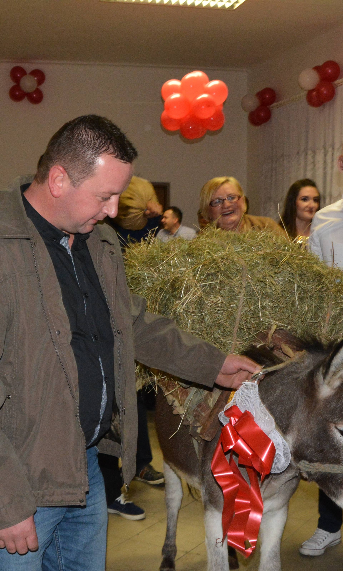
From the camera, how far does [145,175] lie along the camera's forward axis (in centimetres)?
986

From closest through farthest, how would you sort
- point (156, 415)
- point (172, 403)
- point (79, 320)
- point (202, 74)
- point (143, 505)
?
point (79, 320) → point (172, 403) → point (156, 415) → point (143, 505) → point (202, 74)

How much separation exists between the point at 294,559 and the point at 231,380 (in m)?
1.69

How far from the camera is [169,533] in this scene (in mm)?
2908

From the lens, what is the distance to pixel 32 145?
940 cm

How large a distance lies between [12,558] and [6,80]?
920 cm

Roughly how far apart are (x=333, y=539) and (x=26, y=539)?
236cm

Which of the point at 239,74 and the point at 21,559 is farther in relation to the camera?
the point at 239,74

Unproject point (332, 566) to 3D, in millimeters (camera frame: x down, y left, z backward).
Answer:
(1566, -897, -2953)

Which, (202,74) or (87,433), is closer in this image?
(87,433)

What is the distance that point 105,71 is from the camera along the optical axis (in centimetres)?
958

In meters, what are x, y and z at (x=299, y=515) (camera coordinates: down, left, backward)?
(1.55, -0.86, -3.56)

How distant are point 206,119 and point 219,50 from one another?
2069mm

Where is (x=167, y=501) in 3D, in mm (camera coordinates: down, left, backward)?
(1192, 20, -2920)

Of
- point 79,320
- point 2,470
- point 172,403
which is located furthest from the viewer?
point 172,403

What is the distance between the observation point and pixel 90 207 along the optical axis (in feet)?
4.98

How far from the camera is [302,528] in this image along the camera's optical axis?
3379 millimetres

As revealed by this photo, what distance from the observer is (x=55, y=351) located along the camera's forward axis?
4.82 feet

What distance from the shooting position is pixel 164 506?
146 inches

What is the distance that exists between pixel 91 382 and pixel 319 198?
3202 millimetres

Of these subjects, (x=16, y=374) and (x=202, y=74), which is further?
(x=202, y=74)

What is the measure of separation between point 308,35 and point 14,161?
5.27 metres

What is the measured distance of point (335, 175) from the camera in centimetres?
770
